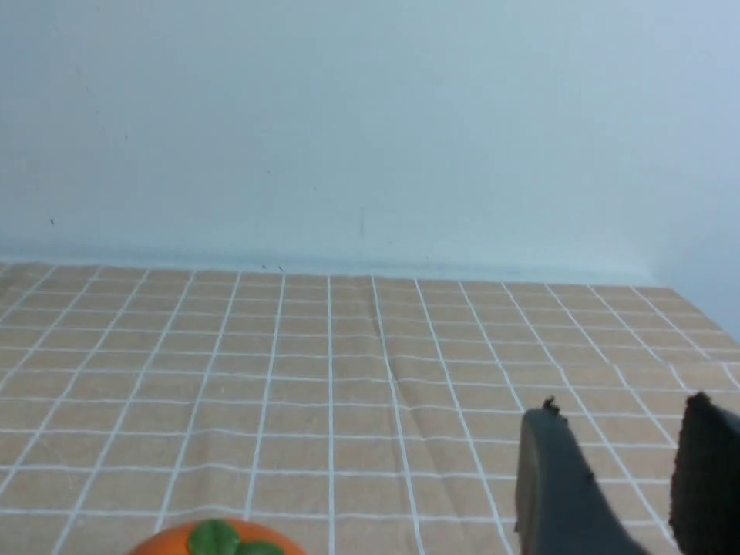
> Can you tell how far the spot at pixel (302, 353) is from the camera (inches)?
23.3in
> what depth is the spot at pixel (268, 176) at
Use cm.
73.9cm
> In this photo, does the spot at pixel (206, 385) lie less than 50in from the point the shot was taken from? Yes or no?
yes
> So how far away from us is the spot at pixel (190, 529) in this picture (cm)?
29.5cm
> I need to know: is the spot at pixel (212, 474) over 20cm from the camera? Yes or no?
yes
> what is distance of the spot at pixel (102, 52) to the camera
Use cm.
68.4cm
